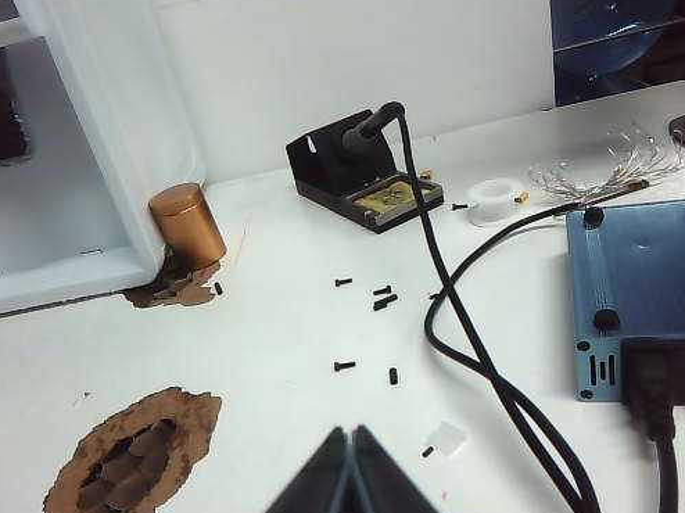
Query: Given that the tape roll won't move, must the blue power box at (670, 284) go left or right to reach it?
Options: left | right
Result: left
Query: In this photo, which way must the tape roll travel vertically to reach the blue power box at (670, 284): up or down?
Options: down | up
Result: down
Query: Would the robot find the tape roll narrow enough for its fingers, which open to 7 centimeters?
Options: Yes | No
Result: Yes
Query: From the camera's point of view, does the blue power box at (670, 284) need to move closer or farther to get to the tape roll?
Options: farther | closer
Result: farther
